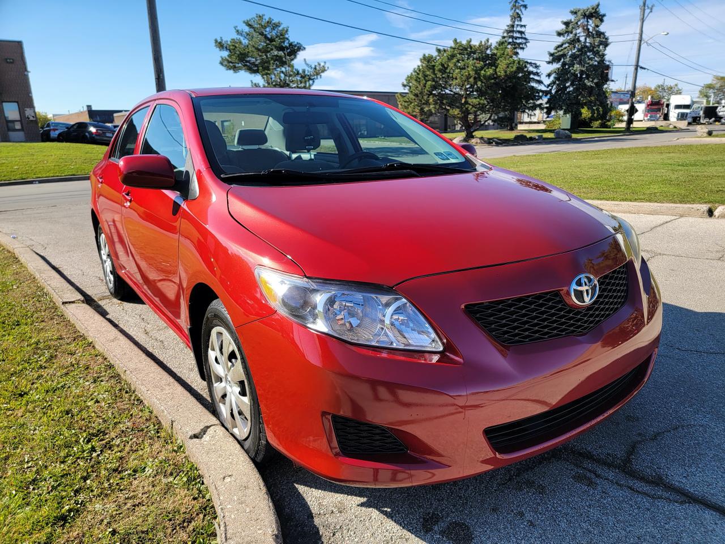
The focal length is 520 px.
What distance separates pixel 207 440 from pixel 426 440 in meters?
1.12

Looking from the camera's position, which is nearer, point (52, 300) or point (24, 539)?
point (24, 539)

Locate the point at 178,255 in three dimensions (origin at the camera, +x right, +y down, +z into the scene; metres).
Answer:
(-0.92, -0.08, 2.60)

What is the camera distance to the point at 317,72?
41031 millimetres

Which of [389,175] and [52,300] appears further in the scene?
[52,300]

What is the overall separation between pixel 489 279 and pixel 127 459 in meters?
1.82

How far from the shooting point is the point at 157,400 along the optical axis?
270 cm

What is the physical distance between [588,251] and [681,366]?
152 centimetres

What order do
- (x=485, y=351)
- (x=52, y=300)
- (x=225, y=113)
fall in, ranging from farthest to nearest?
1. (x=52, y=300)
2. (x=225, y=113)
3. (x=485, y=351)

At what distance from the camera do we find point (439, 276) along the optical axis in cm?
182

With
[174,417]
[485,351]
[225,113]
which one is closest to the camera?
[485,351]

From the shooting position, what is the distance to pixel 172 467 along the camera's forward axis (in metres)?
2.29

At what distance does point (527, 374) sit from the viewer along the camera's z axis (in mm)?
1749

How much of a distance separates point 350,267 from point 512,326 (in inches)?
23.8

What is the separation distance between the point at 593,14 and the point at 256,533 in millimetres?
53216

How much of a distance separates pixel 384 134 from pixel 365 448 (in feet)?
7.54

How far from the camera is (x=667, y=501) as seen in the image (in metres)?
2.03

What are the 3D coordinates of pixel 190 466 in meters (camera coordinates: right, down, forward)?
(-0.76, 0.85, 2.28)

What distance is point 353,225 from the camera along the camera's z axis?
2.05 metres

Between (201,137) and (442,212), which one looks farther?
(201,137)

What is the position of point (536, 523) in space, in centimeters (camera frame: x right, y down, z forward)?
(66, 95, 196)

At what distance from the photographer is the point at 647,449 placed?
236 cm

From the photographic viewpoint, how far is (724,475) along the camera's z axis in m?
2.16
